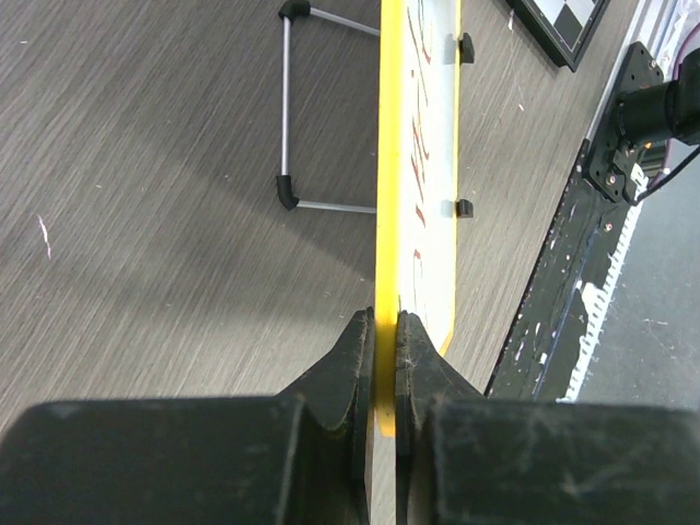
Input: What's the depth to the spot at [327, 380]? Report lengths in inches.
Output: 3.5 in
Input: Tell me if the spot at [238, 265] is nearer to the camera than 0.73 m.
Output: yes
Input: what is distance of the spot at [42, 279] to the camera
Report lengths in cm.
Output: 29.4 cm
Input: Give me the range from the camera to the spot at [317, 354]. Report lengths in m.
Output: 0.372 m
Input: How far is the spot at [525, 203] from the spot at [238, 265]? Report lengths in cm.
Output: 29.7 cm
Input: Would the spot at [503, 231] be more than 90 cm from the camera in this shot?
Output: no
